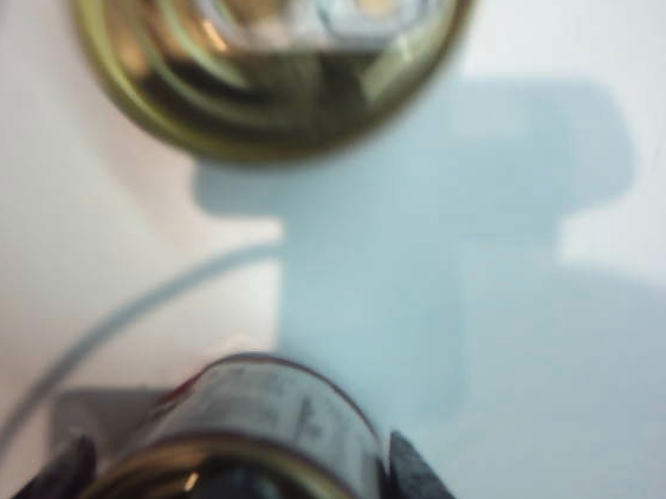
**How far is the can at (244,54) from where the fingertips are? Reply in plain English.**
The can at (244,54) lies roughly 6.5 cm from the fingertips.

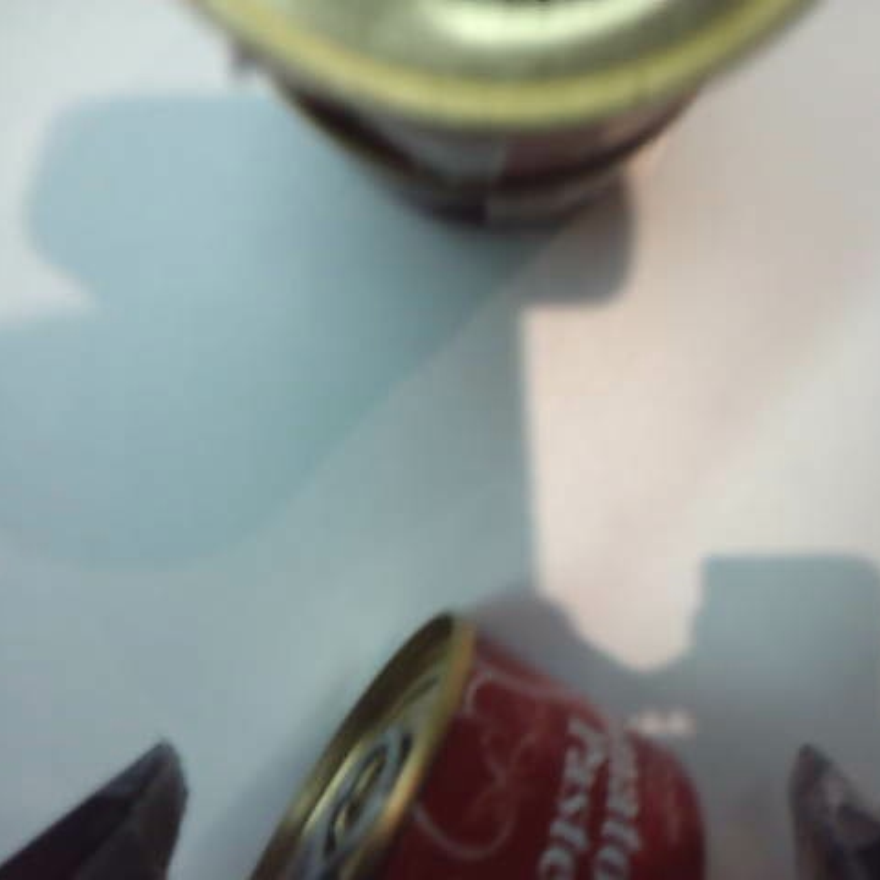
**How far is the can at (470,769) from where the fingertips are? Reply in plain English.**
The can at (470,769) lies roughly 0.8 cm from the fingertips.

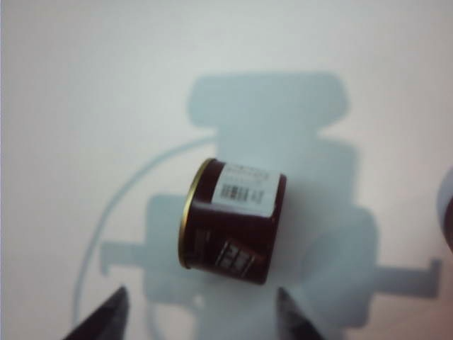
**How far is the can at (231,210) from where the fingertips are? Reply in plain English.**
The can at (231,210) lies roughly 3.9 cm from the fingertips.

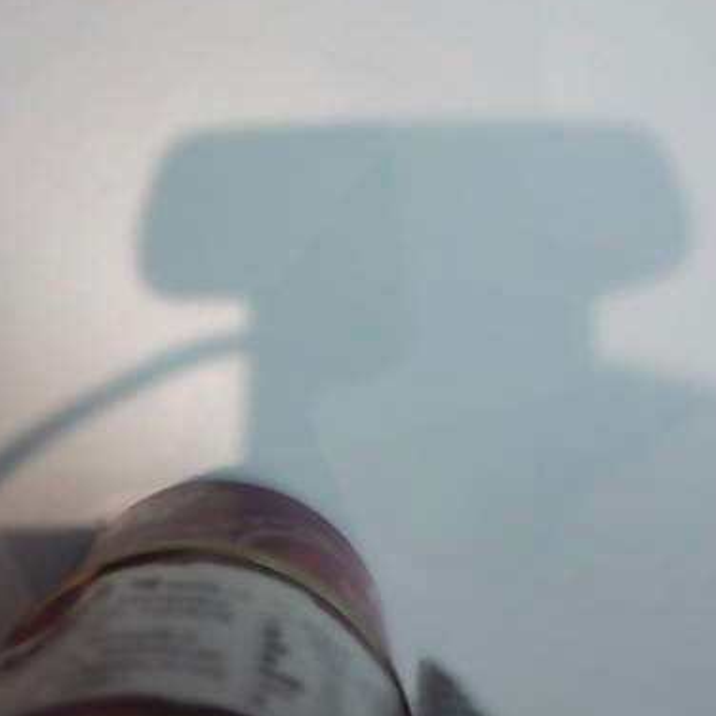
**How far is the can at (210,654) from where the fingertips are? Reply in plain English.**
The can at (210,654) lies roughly 1.9 cm from the fingertips.

